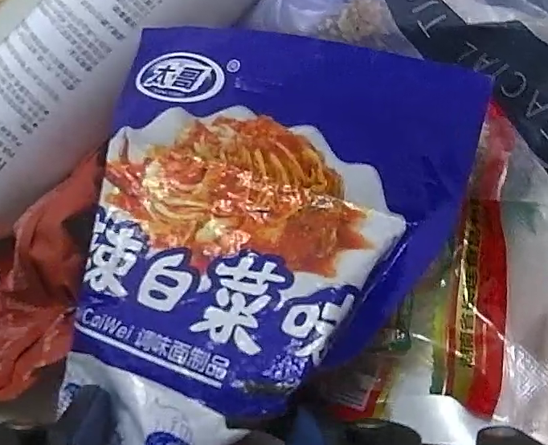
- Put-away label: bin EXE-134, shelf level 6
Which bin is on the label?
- The label gives bin EXE-134.
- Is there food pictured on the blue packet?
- Yes, there is.
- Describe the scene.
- A blue snack packet with Chinese writing and a picture of reddish food lies on top of a jumble of packaging. Around it are a white item covered in small print, something crumpled and reddish, and clear and colourful plastic wrappers. Dark gripper parts show along the bottom edge.
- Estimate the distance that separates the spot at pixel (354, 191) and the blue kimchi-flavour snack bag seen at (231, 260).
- 4 centimetres
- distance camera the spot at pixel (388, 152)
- 16 centimetres
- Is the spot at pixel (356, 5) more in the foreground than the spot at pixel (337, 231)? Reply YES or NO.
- NO
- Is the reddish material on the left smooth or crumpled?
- Crumpled.
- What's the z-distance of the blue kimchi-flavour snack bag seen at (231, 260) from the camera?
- 15 centimetres
